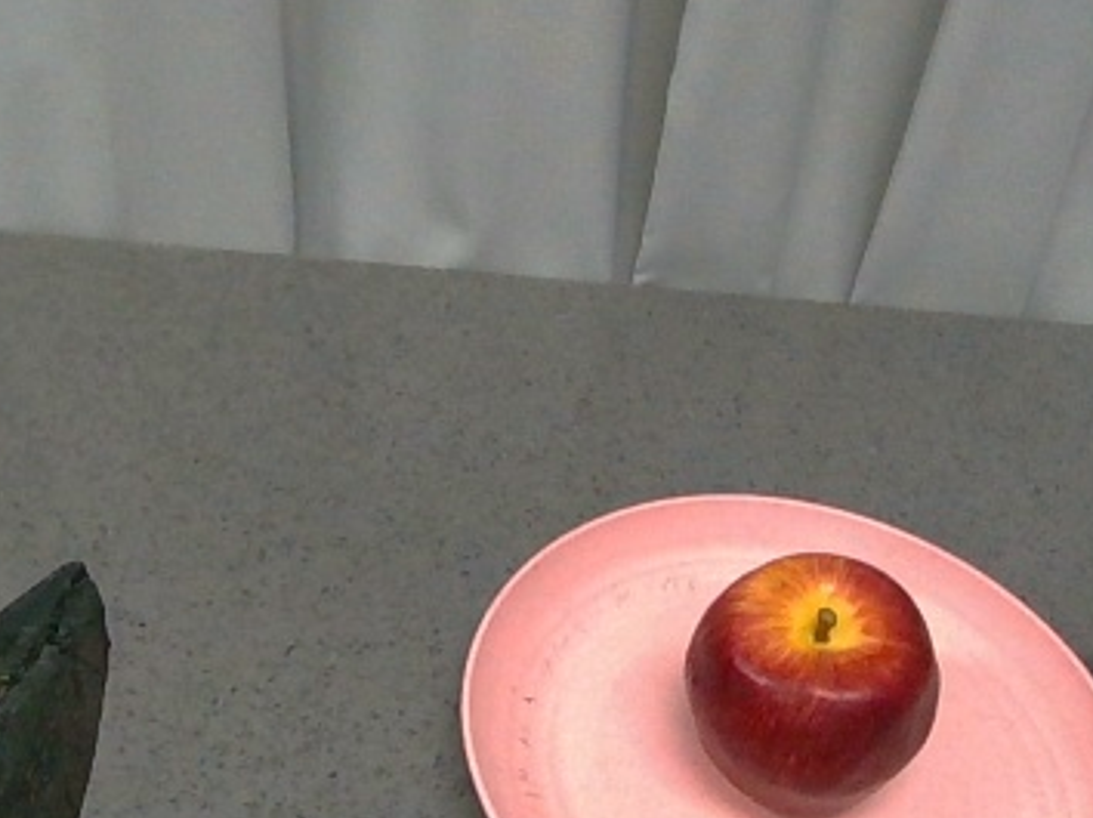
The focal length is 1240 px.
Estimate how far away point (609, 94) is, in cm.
66.1
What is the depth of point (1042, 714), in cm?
44.1
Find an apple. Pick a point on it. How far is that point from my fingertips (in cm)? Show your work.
Where the fingertips would meet: at (617, 603), depth: about 10.2 cm
Apple: at (813, 671), depth: about 37.8 cm
Forward = object depth - fingertip depth = 37.8 - 10.2 = 27.6 cm
Right of the fingertips: about 8.9 cm
Down from the fingertips: about 7.1 cm
Distance = sqrt(forward^2 + right^2 + down^2) = sqrt(27.6^2 + 8.9^2 + 7.1^2) = 29.9 cm
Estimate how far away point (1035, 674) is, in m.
0.452
